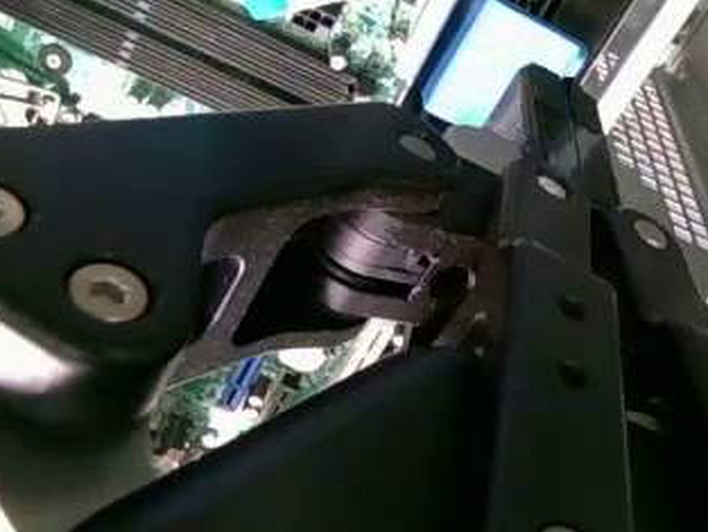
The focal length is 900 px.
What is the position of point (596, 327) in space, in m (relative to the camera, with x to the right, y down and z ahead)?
(0.025, 0.006, 0.091)

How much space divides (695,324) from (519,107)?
4.9 centimetres

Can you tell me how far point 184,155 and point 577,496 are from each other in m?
0.052

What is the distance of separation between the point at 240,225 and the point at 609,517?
45 millimetres

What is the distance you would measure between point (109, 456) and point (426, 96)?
115 millimetres

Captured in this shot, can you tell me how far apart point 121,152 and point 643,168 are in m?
0.173

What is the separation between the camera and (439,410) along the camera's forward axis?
0.083 metres

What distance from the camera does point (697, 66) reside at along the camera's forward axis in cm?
29.1

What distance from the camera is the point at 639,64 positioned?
0.163 meters

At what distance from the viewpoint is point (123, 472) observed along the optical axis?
7.7 centimetres

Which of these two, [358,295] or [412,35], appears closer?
[358,295]

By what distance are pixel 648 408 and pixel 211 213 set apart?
0.051 m

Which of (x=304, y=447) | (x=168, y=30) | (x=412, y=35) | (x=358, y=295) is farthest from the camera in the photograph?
(x=168, y=30)

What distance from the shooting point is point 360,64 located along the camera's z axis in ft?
1.039

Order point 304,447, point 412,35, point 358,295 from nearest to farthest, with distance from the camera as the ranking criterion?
point 304,447, point 358,295, point 412,35

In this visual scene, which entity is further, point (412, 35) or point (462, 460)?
point (412, 35)

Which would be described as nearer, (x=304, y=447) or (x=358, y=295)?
(x=304, y=447)

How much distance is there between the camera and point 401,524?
0.233 ft

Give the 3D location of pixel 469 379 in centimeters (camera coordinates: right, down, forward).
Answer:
(1.1, 1.1, 8.7)

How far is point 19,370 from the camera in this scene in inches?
2.87

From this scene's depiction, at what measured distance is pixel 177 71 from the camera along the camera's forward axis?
32.5 cm

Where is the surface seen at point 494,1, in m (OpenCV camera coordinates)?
(0.025, -0.048, 0.158)

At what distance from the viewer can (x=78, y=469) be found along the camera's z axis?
0.248 ft
